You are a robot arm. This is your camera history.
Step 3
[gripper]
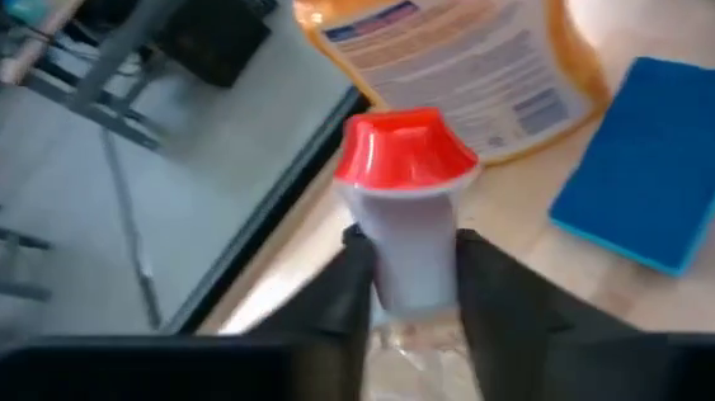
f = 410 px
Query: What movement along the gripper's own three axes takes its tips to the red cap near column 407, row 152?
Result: The TCP reaches the red cap near column 407, row 152 after a tool-frame translation of 0.4 centimeters left, 2.9 centimeters up and 1.0 centimeters back.
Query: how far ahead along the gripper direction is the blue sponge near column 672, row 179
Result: The blue sponge near column 672, row 179 lies ahead of the gripper tips, along the gripper axis, by 8.4 centimeters.
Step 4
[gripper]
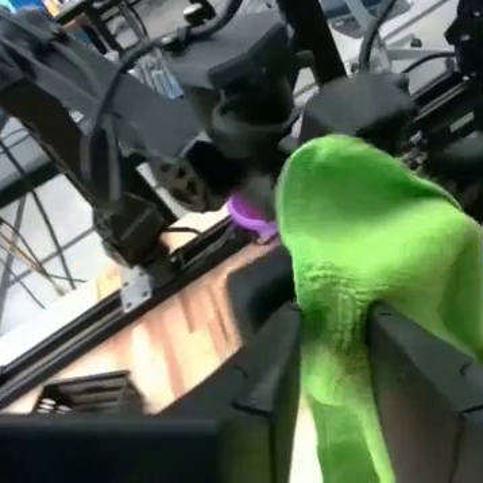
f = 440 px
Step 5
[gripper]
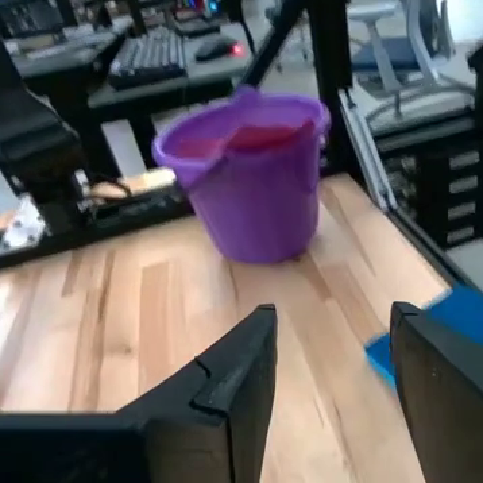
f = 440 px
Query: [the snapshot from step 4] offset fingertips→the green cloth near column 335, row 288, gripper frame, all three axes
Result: The hand-frame displacement from the fingertips to the green cloth near column 335, row 288 is 0.0 centimeters left, 0.8 centimeters up and 0.1 centimeters forward.
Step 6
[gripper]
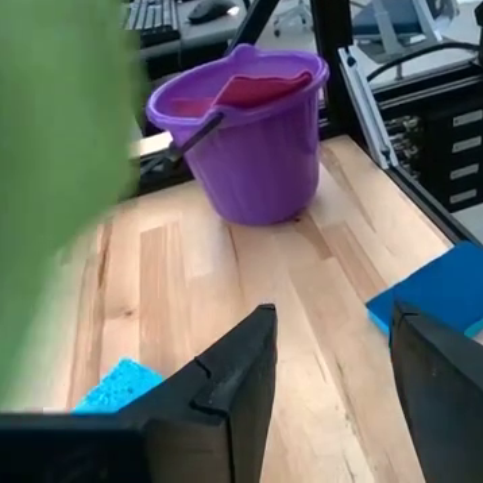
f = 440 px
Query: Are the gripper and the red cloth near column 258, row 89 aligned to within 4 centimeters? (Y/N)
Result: N
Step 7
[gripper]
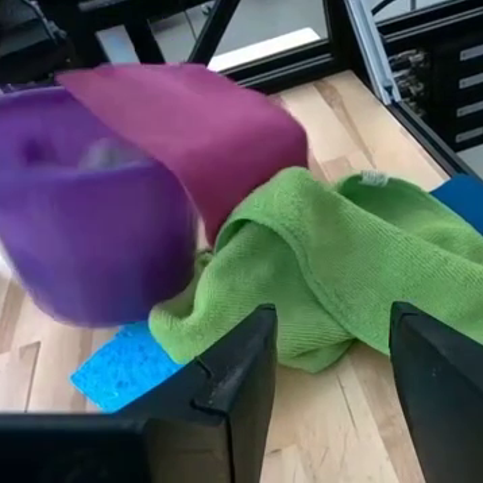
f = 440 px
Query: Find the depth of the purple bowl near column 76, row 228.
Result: The range from the camera to the purple bowl near column 76, row 228 is 24.9 centimeters.
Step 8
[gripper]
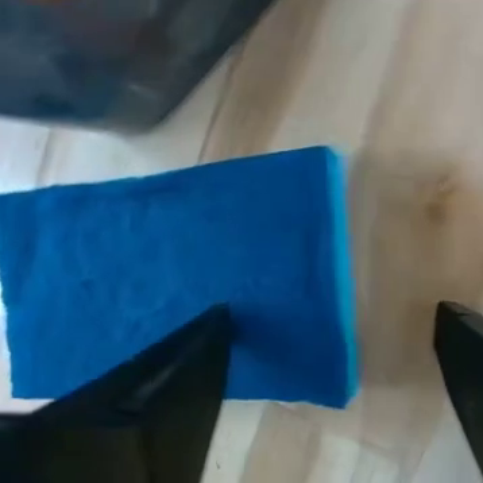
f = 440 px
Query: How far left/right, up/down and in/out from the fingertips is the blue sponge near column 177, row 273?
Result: In the tool frame, the blue sponge near column 177, row 273 is offset from the fingertips by 4.1 centimeters left, 1.0 centimeters up and 0.8 centimeters forward.
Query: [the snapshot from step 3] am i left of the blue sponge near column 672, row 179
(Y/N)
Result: Y
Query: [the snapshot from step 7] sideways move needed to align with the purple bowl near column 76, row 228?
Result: The horizontal offset in the image from the tool tip to the purple bowl near column 76, row 228 is 13.6 centimeters left.
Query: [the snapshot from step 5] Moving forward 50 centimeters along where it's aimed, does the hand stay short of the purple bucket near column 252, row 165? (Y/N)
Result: N
